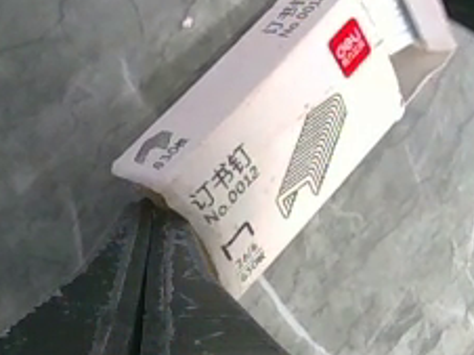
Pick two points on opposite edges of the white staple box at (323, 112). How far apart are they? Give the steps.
Physical size: about 3.3 cm
Endpoints: (245, 34), (366, 156)
Apparent size = sqrt((366 - 245)^2 + (156 - 34)^2) = 172 px
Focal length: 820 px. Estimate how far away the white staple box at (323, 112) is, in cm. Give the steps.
Depth = focal length * physical size / apparent size = 820 * 3.3 / 172 = 15.7 cm
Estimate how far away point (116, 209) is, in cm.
15.1
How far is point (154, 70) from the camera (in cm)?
15.1
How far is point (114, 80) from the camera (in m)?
0.147
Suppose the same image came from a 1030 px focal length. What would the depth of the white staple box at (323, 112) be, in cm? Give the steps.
Depth = focal length * physical size / apparent size = 1030 * 3.3 / 172 = 19.8 cm
